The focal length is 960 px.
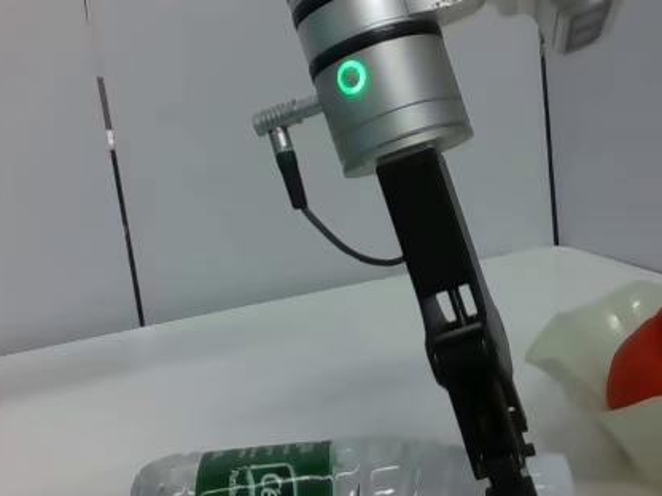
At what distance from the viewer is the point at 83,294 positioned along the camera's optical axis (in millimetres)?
845

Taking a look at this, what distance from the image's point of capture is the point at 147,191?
0.843 m

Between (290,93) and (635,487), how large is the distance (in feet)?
1.659

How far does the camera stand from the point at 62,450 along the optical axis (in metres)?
0.596

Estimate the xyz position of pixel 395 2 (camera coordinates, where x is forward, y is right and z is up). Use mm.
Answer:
(332, 22, 85)

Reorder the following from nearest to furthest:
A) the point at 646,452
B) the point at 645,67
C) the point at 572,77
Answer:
the point at 646,452
the point at 645,67
the point at 572,77

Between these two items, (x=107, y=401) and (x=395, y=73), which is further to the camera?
(x=107, y=401)

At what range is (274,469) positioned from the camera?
15.28 inches

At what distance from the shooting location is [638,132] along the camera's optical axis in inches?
31.09

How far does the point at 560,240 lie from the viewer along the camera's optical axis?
0.944 m

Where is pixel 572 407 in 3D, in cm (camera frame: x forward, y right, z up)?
(55.7, 14.0, -9.3)

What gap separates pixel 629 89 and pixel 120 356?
46.6 centimetres

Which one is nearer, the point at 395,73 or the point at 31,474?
the point at 395,73

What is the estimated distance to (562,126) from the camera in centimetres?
89.7

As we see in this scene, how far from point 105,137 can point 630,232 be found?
45.7 cm

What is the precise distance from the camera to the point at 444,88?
0.337 meters

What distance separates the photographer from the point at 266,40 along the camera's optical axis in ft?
2.757

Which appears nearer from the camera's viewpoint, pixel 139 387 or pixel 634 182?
pixel 139 387

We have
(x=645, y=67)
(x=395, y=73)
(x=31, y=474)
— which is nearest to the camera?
(x=395, y=73)

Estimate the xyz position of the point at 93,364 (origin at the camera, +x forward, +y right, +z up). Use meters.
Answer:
(0.757, -0.183, -0.090)

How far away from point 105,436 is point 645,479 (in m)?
0.324

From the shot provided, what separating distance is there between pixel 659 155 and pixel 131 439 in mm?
465

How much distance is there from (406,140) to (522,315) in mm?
437
